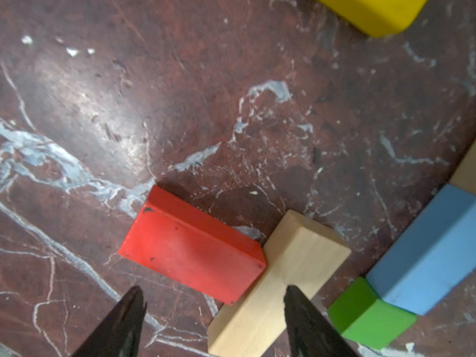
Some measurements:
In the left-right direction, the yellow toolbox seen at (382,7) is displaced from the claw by 2 in to the right.
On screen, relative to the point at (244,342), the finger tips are higher.
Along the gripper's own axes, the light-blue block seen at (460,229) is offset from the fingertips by 4 in to the right, 1 in up and 0 in forward.
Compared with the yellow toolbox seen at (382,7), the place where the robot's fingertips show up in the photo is lower.
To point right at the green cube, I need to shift 3 in to the right and 1 in down.
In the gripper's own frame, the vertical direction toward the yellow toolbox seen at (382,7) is up.
